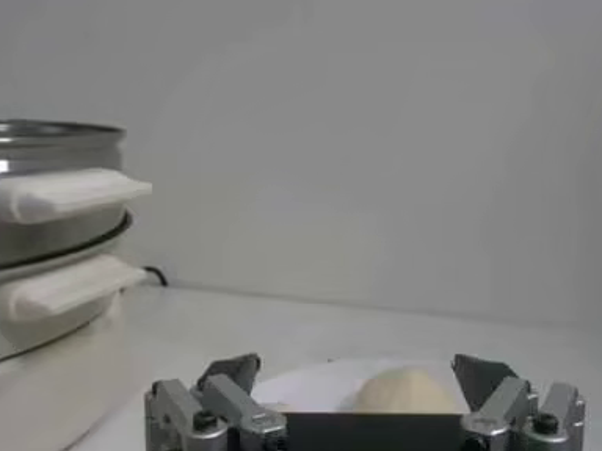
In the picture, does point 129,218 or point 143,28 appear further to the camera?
point 143,28

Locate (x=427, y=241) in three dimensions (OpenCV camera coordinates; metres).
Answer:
(0.150, 0.020, 0.609)

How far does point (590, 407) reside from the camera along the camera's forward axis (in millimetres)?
435

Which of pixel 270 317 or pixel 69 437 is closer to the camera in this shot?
pixel 69 437

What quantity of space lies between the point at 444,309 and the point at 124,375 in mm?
375

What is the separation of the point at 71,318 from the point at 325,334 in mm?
287

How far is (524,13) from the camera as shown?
20.95 inches

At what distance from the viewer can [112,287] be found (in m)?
0.34

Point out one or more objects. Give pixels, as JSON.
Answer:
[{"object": "bun", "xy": [405, 390]}]

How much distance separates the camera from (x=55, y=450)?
35.4 cm

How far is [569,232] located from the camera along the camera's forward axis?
0.57 metres

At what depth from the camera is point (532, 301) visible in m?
0.60

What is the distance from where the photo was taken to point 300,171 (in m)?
0.63

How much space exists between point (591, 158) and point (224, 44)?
43.8cm

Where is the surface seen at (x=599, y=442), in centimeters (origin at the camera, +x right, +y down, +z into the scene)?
(21.8, 15.8, 35.8)

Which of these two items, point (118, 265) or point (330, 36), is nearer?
point (118, 265)

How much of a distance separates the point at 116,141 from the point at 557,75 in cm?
44.2

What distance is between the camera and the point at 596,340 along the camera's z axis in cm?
56.9
